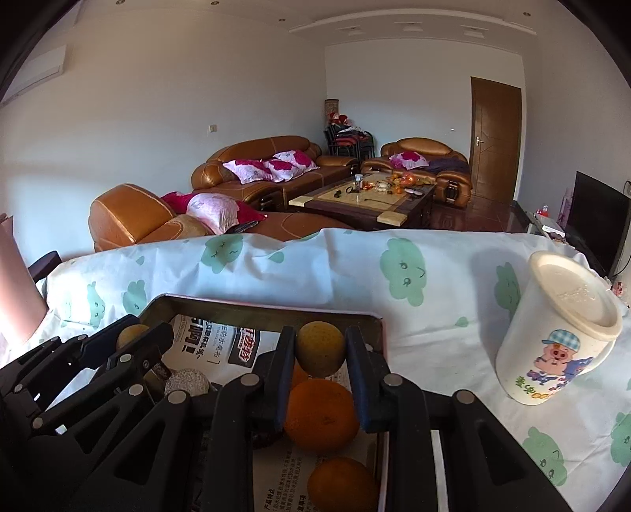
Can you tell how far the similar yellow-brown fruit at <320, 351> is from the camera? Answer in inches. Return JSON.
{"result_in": 4.1}

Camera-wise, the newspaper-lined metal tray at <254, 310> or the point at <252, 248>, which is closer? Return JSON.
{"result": "newspaper-lined metal tray at <254, 310>"}

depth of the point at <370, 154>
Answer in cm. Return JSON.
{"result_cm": 374.2}

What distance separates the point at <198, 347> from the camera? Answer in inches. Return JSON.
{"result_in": 7.5}

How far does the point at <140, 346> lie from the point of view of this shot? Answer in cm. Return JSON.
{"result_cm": 10.1}

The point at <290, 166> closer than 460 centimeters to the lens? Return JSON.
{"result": true}

